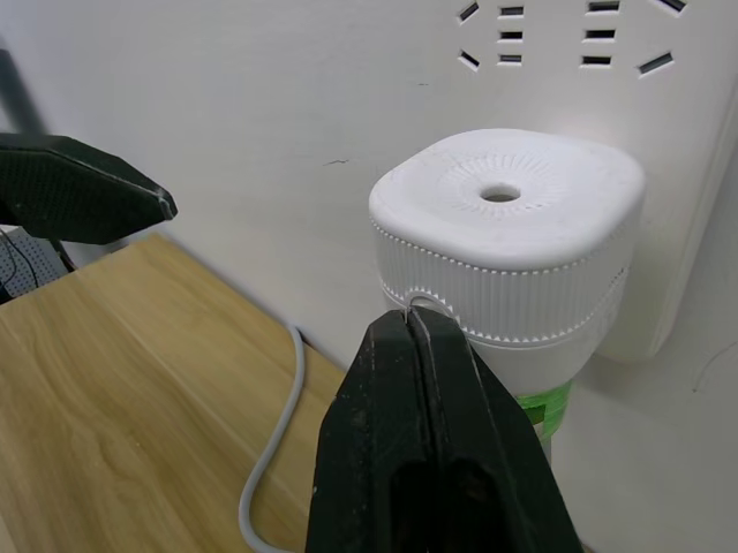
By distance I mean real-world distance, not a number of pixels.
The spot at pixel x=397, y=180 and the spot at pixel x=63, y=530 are 14.2 in apart.
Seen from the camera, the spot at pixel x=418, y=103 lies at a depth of 7.5 in.
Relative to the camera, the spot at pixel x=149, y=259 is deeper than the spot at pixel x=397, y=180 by 18.1 in.
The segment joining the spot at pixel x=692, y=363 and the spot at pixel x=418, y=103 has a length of 5.7 in.
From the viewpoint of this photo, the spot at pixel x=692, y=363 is 6.1 in away.
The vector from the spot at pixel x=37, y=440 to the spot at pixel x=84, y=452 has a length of 1.9 in.
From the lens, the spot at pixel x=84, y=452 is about 14.2 in away.
